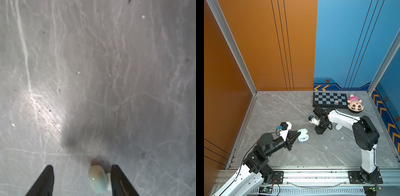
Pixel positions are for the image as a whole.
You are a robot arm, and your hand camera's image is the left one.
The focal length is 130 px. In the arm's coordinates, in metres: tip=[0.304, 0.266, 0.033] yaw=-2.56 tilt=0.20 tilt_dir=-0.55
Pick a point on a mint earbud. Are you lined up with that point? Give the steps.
Mint earbud: at (98, 180)
Where the gripper would land: (82, 153)
Offset right in the image ≈ 0.014 m
Offset up in the image ≈ -0.015 m
Image right, in the arm's axes = (cos(yaw), sin(yaw)) = (cos(-2.56), sin(-2.56)) = (-0.836, -0.549)
Image up, in the arm's axes = (-sin(yaw), cos(yaw)) = (0.549, -0.836)
Move = offset right × image right + offset up × image up = 0.014 × (-0.836, -0.549) + (-0.015) × (0.549, -0.836) = (-0.020, 0.005) m
New position = tip + move = (0.304, 0.266) + (-0.020, 0.005) = (0.284, 0.271) m
Length of the move = √((-0.020)² + 0.005²) = 0.021 m
Lined up (within 0.02 m)? 0.021 ≥ 0.02, so no
